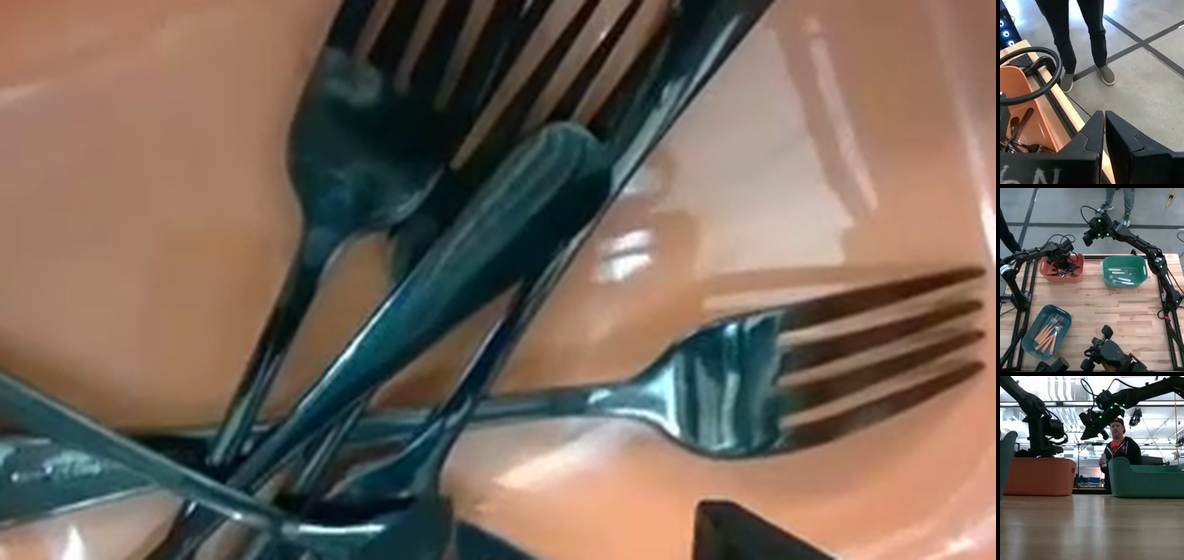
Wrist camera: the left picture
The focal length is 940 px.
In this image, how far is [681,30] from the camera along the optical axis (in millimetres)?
158

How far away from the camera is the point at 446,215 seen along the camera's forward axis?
157 millimetres

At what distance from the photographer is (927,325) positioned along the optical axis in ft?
0.556

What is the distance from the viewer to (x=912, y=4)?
16.3cm

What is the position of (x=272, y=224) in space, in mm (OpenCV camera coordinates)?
(-38, -9, 158)

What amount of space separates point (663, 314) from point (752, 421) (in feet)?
0.079

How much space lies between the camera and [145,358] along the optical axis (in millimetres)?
159

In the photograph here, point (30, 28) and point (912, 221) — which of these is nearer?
point (30, 28)

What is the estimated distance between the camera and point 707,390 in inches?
6.25

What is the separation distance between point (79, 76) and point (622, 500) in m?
0.116

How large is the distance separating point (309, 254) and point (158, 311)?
2.8cm

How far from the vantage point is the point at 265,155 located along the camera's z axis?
0.512ft

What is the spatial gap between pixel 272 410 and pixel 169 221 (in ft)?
0.117

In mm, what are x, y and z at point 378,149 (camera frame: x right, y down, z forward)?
(-19, -21, 153)

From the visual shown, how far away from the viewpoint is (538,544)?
16.9 cm

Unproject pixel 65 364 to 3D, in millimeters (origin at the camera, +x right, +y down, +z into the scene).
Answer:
(-74, 14, 158)

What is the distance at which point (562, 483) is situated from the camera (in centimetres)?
16.8

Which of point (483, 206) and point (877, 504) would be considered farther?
point (877, 504)

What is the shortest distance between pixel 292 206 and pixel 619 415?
66mm

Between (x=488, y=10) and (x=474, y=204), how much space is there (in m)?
0.030
